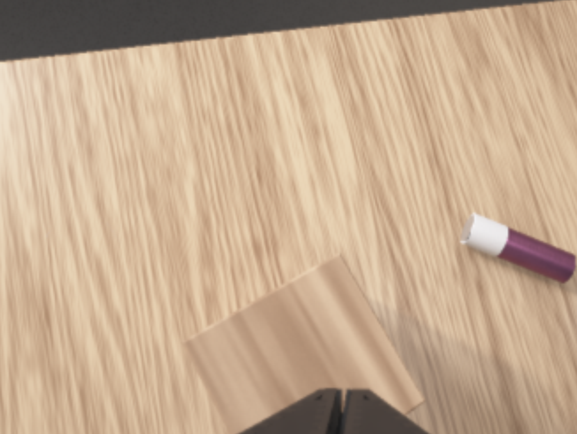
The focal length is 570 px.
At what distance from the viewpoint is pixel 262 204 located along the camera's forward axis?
242 millimetres

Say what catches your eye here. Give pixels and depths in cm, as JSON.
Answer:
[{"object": "cube", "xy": [300, 349], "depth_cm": 17.6}, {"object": "battery", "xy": [519, 248], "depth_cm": 23.0}]

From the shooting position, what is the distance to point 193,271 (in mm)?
234

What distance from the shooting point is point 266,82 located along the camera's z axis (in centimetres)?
25.5

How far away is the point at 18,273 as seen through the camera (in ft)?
0.758

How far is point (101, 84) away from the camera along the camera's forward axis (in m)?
0.250

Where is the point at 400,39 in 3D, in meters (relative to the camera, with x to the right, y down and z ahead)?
(0.054, -0.086, 0.265)

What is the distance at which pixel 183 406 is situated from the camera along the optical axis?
22.3 centimetres

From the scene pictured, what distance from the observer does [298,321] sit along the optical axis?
17.8 cm

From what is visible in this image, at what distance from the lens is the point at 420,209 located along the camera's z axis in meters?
0.246

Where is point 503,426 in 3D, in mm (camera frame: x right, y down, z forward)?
(89, 87, 226)
